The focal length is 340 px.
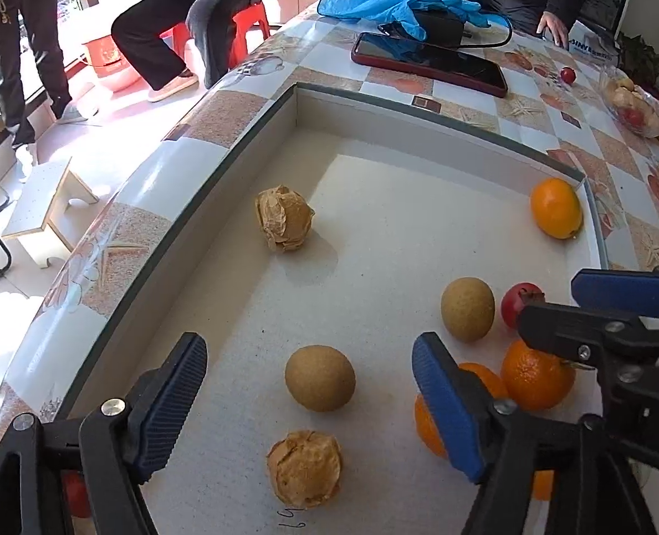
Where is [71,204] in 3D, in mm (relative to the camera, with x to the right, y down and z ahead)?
(-847, -197, 872)

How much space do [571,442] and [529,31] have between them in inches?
48.01

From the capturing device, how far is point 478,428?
69 millimetres

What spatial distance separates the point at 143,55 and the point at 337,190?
1292mm

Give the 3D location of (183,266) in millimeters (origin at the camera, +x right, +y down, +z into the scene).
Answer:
(-69, 0, 151)

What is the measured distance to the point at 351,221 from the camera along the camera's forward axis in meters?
0.182

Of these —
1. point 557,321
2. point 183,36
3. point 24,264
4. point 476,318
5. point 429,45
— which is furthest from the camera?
point 183,36

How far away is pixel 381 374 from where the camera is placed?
0.140 metres

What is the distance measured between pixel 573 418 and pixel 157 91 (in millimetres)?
1552

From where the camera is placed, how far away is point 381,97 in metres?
0.256

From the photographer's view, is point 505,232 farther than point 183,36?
No

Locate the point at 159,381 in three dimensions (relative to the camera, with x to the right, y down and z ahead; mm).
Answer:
(-43, 30, 77)

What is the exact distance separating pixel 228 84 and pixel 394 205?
179 mm

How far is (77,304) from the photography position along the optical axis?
5.67 inches

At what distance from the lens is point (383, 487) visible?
0.114 metres

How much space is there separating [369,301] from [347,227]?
0.044 metres

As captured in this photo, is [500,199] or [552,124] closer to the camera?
[500,199]

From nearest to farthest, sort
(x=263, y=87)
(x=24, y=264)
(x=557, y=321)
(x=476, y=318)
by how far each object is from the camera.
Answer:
(x=557, y=321) < (x=476, y=318) < (x=263, y=87) < (x=24, y=264)

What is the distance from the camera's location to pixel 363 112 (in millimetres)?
203

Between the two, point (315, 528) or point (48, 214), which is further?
point (48, 214)

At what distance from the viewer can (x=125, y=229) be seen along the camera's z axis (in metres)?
0.169

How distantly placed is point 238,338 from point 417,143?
160 millimetres

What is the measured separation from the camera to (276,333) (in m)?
0.147
